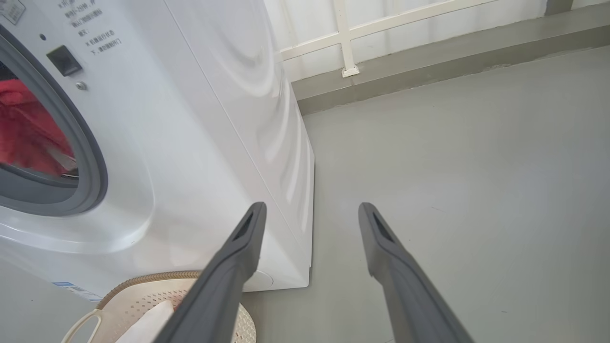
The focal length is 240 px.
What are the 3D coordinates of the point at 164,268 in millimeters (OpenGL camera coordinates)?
(-257, -142, -428)

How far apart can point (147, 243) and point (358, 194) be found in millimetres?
487

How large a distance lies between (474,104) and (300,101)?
25.64 inches

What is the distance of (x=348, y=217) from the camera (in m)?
0.591

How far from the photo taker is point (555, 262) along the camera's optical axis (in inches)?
15.14

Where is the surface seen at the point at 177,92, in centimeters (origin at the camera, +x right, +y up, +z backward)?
(-11.1, 8.8, -20.2)

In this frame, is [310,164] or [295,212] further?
[310,164]

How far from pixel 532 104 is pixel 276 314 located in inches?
37.19

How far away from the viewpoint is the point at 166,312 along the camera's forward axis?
1.419ft

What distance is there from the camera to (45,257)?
17.00 inches

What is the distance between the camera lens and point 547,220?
0.437 meters

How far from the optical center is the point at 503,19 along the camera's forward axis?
1002 millimetres

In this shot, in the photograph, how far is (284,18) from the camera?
0.977m

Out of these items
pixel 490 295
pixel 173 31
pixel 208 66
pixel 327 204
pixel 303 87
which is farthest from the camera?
pixel 303 87

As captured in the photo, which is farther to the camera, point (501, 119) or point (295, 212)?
point (501, 119)

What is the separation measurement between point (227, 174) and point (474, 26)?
138.4 centimetres

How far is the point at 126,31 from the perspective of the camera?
0.555ft

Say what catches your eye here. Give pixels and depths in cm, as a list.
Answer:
- white railing (344, 38): 97.2 cm
- white front-loading washing machine (191, 143): 23.5 cm
- bare grey floor (452, 166): 60.8 cm
